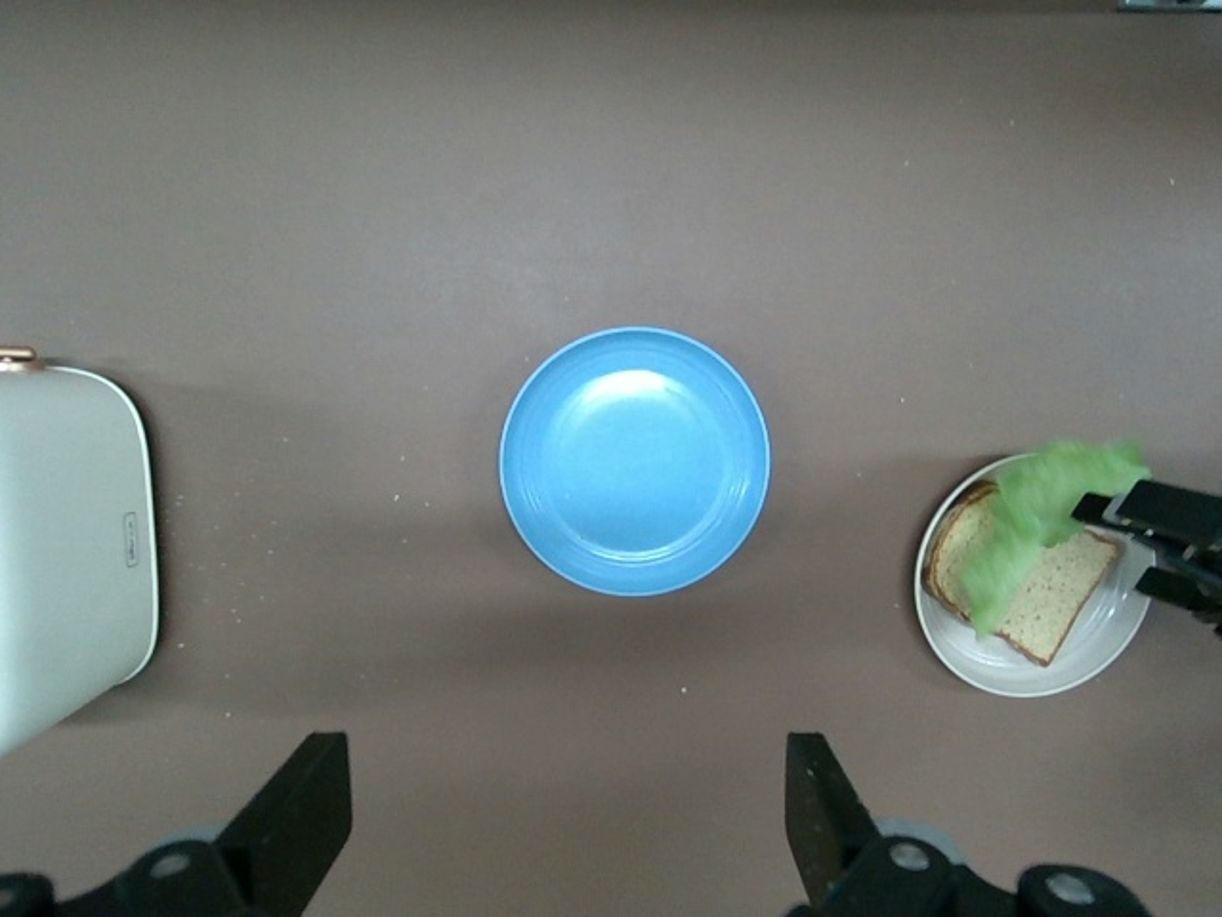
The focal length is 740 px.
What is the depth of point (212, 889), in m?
0.097
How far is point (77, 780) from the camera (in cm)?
56.4
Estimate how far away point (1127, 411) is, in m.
0.591
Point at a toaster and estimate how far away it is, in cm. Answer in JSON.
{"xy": [79, 549], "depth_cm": 45.0}
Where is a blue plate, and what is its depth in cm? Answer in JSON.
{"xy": [634, 444], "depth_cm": 55.8}
